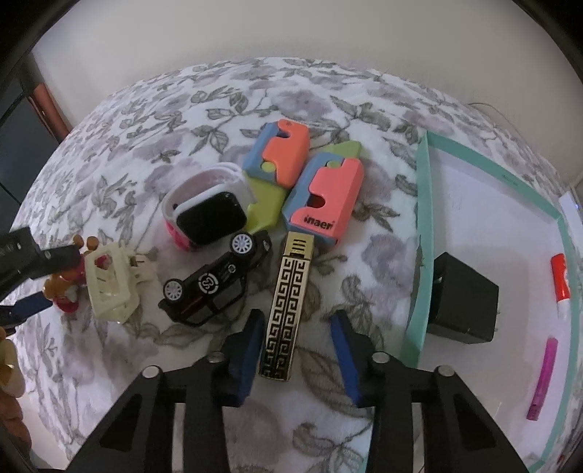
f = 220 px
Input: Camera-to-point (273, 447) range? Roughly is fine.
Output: 94 mm
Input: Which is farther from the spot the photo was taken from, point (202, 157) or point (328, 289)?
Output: Point (202, 157)
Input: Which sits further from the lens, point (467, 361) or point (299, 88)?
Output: Point (299, 88)
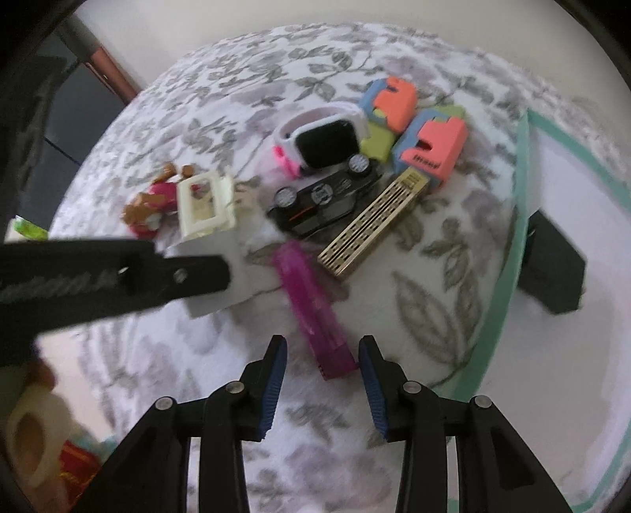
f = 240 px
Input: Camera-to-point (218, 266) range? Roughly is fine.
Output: 113 mm
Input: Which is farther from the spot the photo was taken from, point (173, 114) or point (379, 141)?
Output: Point (173, 114)
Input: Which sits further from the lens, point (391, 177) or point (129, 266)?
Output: Point (391, 177)
